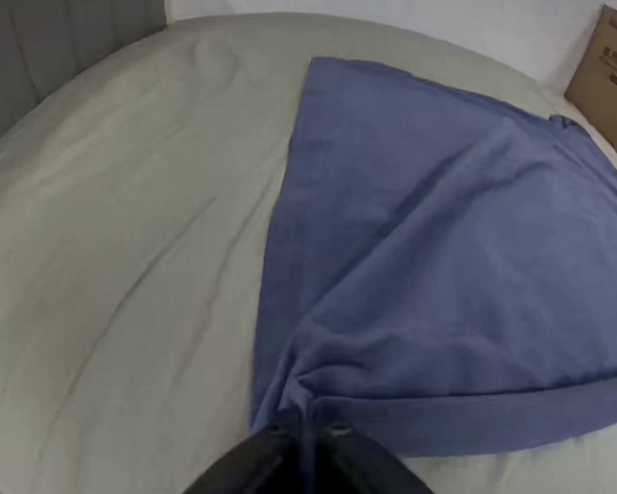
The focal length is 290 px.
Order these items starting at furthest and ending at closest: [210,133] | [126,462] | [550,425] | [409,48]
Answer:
[409,48], [210,133], [550,425], [126,462]

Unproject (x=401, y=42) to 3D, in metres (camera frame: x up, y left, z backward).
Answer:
(0.508, -0.222, -0.591)

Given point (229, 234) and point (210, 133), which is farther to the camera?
point (210, 133)

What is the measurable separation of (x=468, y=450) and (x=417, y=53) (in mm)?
687

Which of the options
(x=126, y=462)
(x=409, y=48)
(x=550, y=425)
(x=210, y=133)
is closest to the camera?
(x=126, y=462)

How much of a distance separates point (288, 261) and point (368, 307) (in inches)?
2.08

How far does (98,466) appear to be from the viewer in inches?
3.53

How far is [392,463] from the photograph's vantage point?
0.204 ft

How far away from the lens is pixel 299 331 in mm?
143

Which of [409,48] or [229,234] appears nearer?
[229,234]

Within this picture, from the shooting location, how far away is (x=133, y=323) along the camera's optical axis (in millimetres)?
135

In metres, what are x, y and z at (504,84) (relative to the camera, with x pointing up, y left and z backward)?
(0.404, -0.457, -0.533)

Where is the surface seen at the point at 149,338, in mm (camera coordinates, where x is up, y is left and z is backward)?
(-45, 83, -132)

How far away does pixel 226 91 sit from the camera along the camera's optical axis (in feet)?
1.01

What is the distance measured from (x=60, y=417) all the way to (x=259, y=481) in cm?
12.9

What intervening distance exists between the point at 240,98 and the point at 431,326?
0.29 meters

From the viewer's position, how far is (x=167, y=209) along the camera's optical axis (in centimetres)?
18.6

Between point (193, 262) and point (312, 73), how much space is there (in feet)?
1.03

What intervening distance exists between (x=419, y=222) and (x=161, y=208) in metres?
0.18

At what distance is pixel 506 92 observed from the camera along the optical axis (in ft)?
1.56

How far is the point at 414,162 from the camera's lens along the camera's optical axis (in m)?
0.24

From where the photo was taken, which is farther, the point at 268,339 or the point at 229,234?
the point at 229,234

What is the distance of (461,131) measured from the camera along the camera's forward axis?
29.2 centimetres
